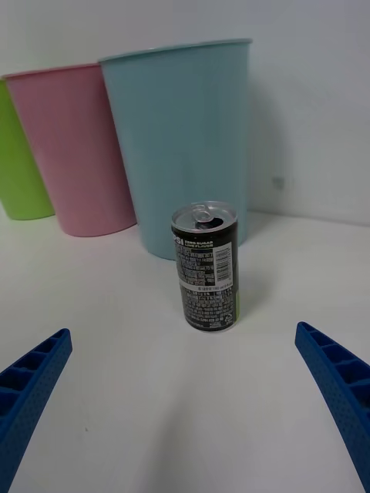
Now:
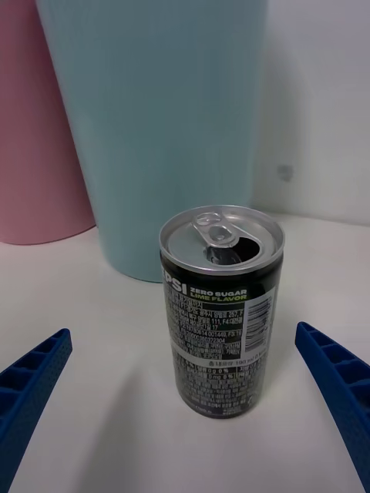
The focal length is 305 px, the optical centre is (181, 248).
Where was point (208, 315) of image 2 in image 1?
[194, 256]
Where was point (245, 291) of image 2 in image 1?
[212, 242]
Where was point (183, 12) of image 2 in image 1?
[188, 92]
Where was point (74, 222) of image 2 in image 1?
[120, 220]
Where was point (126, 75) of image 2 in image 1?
[156, 127]
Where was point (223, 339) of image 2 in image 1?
[204, 271]
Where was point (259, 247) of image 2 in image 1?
[223, 221]
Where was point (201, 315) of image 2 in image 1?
[191, 256]
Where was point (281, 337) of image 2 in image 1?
[257, 292]
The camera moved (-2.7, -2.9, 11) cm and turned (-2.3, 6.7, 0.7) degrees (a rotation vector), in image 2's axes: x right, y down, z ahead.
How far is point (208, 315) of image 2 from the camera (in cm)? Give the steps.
Same point in image 1: (194, 256)
Lens distortion: small
Corrected for the turn = (194, 256) rotated by (2.3, -6.7, -0.7) degrees = (158, 244)
Parallax in y = 244 - 315 = -71 px
Pixels from centre = 244 - 248 = -4 px
Depth = (focal length * move down - pixels from centre * move ahead) / parallax = (305 * (-2.9) - (-4) * 11) / (-71) = (-884.5 - (-44)) / (-71) = -840.5 / (-71) = 11.8 cm
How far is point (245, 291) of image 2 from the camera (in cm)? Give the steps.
Same point in image 1: (212, 242)
Lens distortion: small
Corrected for the turn = (212, 242) rotated by (2.3, -6.7, -0.7) degrees = (176, 230)
Parallax in x = 176 - 245 = -69 px
Pixels from centre = 176 - 181 = -5 px
Depth = (focal length * move right - pixels from centre * move ahead) / parallax = (305 * (-2.7) - (-5) * 11) / (-69) = (-823.5 - (-55)) / (-69) = -768.5 / (-69) = 11.1 cm
